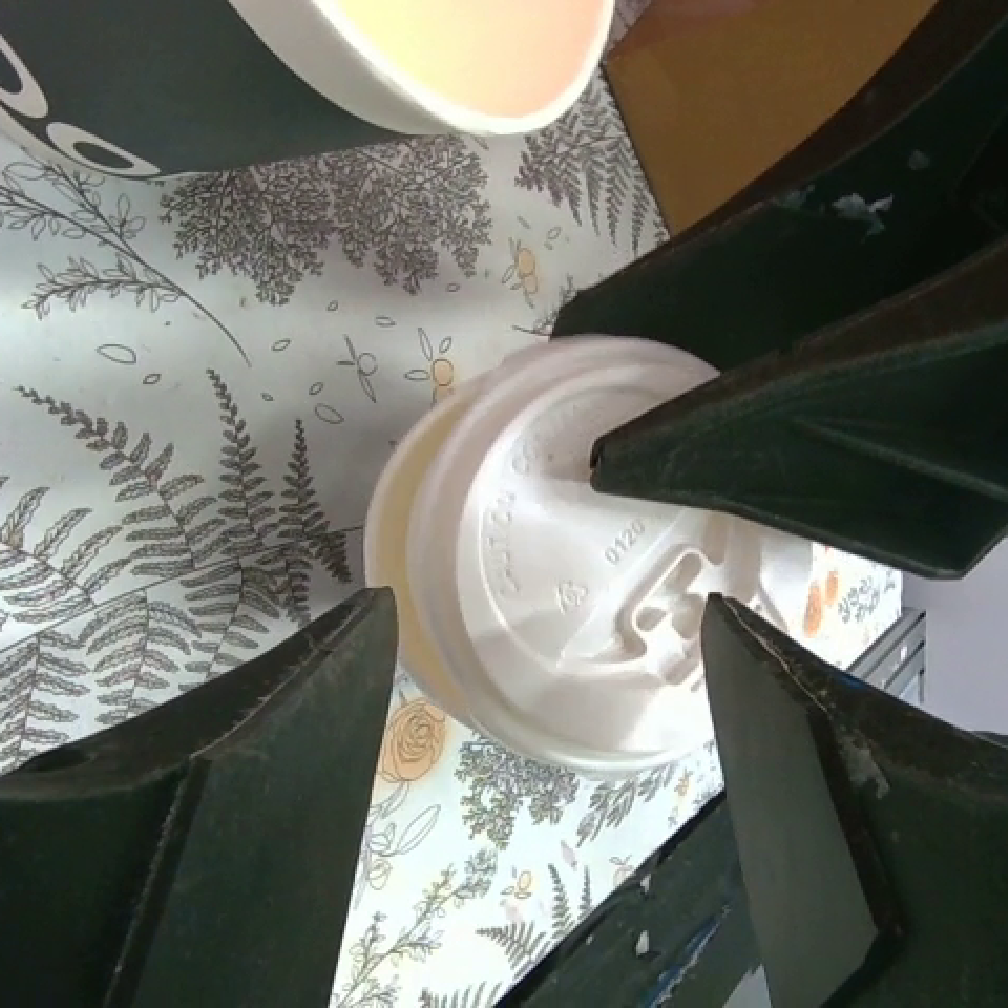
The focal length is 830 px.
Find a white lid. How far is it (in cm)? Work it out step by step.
Pixel: (553, 582)
Edge pixels: (527, 351), (644, 766)
Span in pixels = sqrt((644 - 527)^2 + (766 - 351)^2) = 431 px
Actual span: about 8.7 cm
Distance from the camera = focal length * actual span / span in pixels = 830 * 8.7 / 431 = 16.8 cm
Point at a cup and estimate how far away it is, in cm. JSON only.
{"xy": [133, 89], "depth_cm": 13.0}
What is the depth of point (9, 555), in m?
0.169
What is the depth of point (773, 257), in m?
0.171
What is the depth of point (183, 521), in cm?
20.0
